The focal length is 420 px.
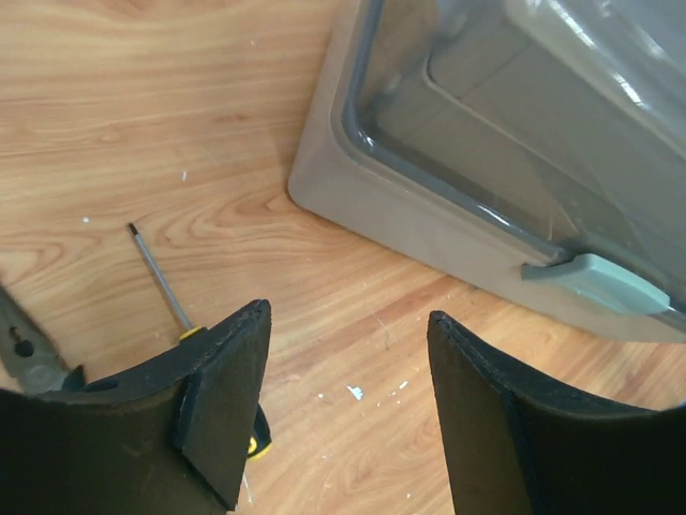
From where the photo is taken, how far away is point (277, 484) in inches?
10.37

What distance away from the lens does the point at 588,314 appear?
0.36 meters

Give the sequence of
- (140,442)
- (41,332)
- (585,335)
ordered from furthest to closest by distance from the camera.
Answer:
(585,335), (41,332), (140,442)

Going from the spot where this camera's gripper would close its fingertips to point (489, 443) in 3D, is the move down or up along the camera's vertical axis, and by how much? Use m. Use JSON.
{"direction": "down", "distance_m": 0.019}

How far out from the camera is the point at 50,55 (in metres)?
0.25

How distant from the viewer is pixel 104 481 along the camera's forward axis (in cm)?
5.8

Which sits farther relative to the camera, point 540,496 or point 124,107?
point 124,107

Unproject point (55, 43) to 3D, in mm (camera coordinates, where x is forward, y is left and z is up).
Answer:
(253, 180, 133)

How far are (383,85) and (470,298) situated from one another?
23.5 centimetres

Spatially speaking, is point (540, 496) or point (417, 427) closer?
point (540, 496)

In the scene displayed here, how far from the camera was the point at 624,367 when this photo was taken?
47.2cm

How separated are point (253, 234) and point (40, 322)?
0.13m

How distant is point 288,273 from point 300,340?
0.157 ft

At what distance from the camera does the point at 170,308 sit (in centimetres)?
25.5

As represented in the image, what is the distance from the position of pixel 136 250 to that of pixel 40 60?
4.97 inches

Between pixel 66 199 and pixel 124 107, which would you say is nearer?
pixel 66 199

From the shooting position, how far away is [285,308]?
290 millimetres

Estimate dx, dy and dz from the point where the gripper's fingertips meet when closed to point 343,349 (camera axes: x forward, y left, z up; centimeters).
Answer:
(15.6, 0.4, -4.5)

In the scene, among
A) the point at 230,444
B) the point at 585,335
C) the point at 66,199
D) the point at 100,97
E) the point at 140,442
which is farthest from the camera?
the point at 585,335

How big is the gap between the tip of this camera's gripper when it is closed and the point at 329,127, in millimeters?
109

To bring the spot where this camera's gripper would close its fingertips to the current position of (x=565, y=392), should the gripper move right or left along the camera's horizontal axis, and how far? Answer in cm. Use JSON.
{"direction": "right", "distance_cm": 4.2}

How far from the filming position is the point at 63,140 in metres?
0.24

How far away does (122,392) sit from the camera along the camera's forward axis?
0.07 metres

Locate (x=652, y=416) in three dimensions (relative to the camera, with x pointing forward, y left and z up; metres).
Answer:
(0.041, -0.030, -0.015)

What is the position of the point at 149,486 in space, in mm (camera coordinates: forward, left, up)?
(68, 33, -37)

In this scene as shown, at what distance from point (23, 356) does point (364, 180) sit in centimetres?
19.8

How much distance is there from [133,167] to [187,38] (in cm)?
10.8
